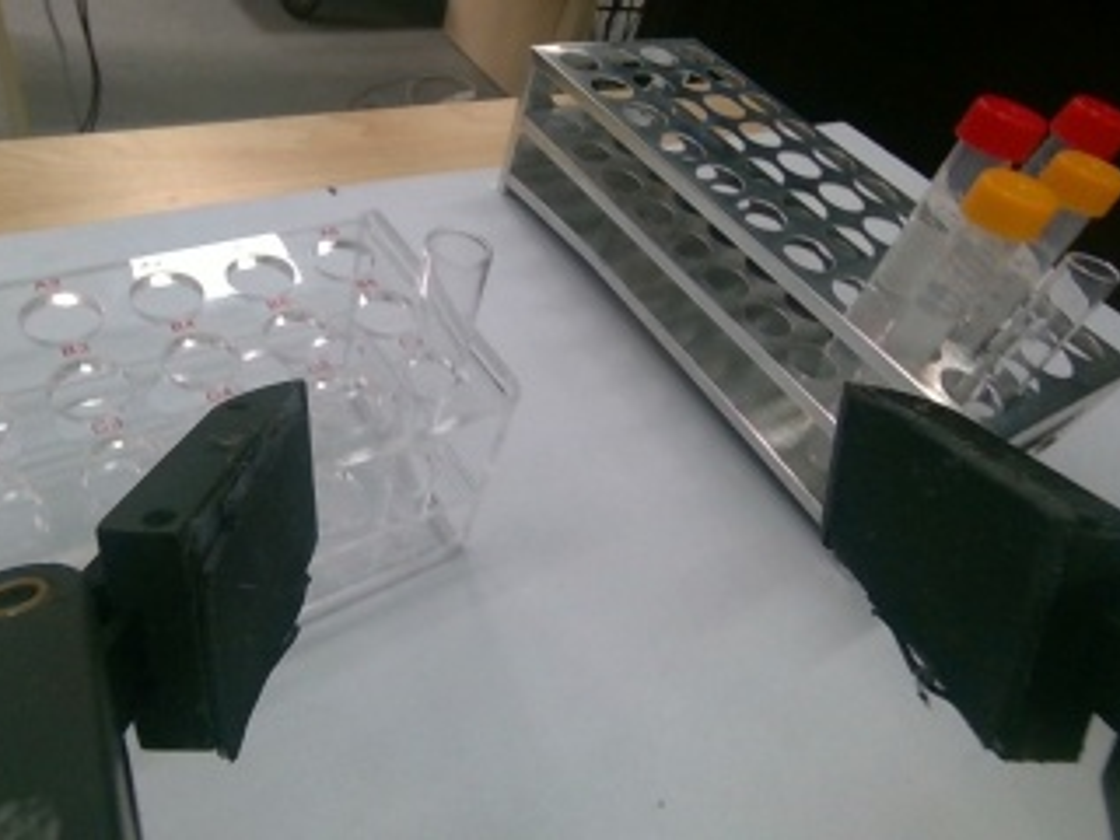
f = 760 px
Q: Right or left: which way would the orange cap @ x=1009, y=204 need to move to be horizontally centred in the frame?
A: left
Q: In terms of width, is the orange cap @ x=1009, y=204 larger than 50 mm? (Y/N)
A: N.
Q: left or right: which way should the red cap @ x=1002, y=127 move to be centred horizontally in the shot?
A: left
